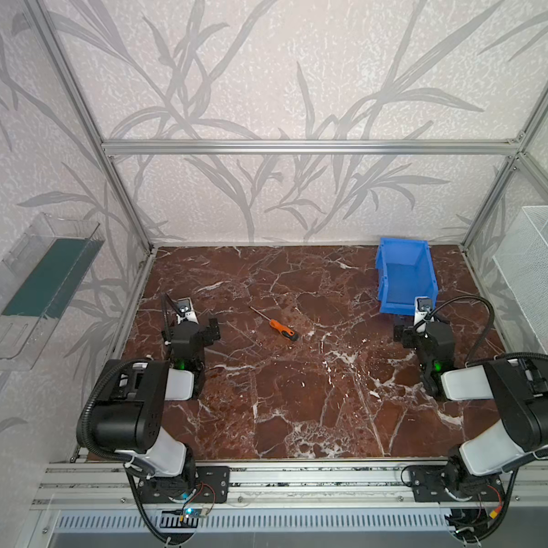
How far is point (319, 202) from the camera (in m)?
1.144
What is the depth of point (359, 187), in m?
1.102
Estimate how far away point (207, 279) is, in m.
1.145
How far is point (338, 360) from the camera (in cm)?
94.8
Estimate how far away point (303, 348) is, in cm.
97.2
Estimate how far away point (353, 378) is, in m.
0.919
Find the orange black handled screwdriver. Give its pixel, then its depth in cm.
(284, 330), 98.1 cm
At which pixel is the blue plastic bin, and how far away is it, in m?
(405, 272), 1.148 m
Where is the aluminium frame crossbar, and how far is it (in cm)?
(507, 147), 96.0 cm
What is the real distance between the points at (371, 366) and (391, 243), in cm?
40.9
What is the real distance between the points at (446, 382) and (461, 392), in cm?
4.5
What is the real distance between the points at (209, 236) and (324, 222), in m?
0.430
